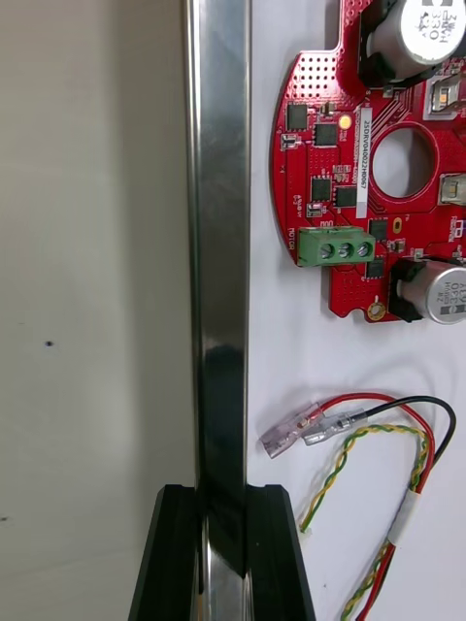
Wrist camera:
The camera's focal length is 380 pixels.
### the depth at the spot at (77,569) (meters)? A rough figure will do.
0.14 meters.

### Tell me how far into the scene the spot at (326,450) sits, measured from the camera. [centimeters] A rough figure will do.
I'd say 15 centimeters.

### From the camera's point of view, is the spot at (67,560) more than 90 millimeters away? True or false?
true

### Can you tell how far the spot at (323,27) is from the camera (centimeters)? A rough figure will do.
Maybe 11 centimeters.

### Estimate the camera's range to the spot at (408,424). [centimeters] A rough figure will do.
Looks like 16 centimeters.

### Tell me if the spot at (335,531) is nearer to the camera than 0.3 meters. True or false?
true

